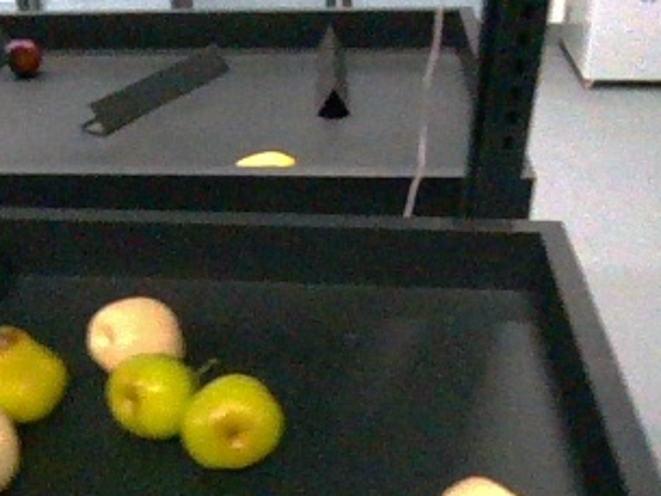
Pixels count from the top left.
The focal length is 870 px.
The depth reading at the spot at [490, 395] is 78 cm.
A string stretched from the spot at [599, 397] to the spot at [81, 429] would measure 42 cm.
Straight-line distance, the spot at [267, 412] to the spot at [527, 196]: 39 cm.
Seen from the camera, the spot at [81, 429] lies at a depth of 71 cm.
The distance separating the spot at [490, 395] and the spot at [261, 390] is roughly 22 cm.
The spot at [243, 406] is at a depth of 66 cm.
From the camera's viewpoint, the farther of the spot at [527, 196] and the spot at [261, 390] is the spot at [527, 196].
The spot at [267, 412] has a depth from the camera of 67 cm.
